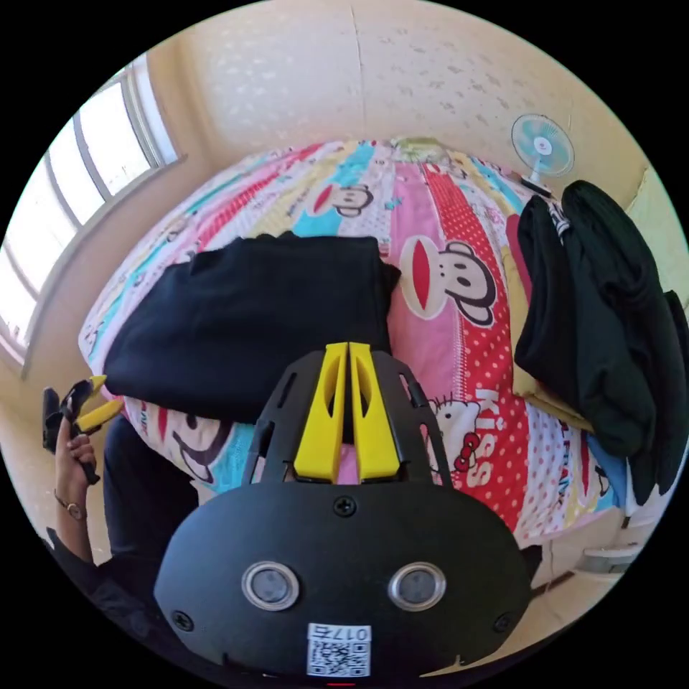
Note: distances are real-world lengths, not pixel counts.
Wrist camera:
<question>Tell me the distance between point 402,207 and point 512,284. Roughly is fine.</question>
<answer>approx 32 centimeters</answer>
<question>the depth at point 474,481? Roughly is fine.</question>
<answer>Estimated at 16 centimeters.</answer>
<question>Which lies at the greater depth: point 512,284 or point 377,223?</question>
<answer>Looks like point 377,223.</answer>
